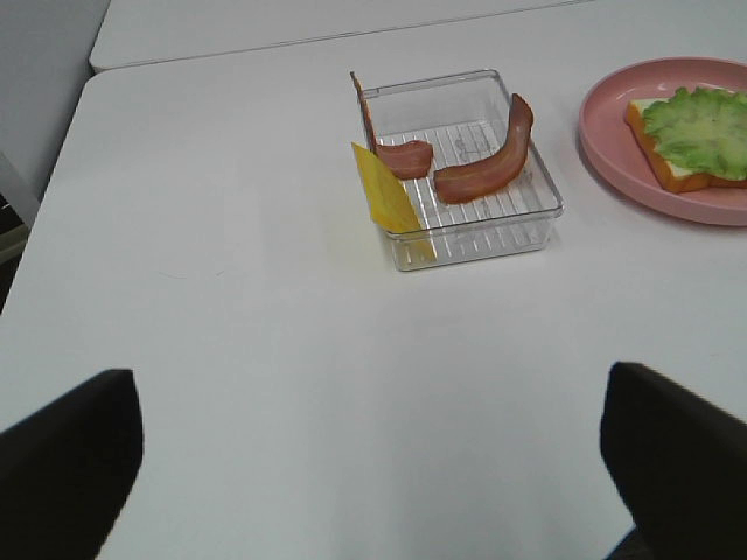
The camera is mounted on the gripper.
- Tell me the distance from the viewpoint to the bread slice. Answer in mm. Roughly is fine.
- Roughly 462 mm from the viewpoint.
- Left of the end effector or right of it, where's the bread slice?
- Right.
